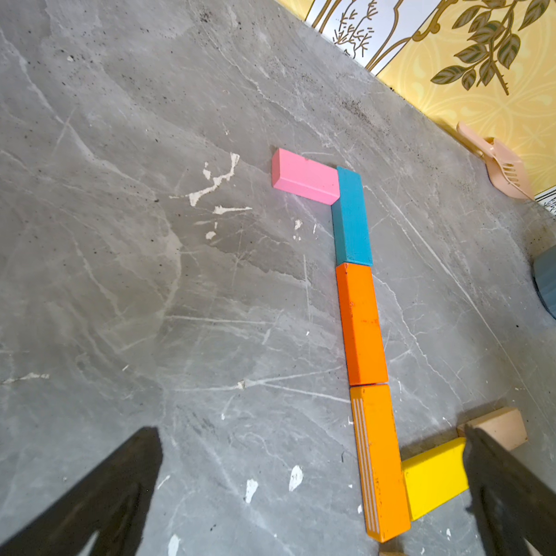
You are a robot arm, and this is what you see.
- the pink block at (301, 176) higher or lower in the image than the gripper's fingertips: higher
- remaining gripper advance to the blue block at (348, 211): 21cm
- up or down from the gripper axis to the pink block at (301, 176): up
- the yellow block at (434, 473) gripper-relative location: 10cm right / 15cm down / 8cm forward
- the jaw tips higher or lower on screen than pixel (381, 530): higher
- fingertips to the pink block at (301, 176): 20cm
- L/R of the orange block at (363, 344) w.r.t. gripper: right
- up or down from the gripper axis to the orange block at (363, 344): down
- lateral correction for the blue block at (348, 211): right
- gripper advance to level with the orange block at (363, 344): 13cm
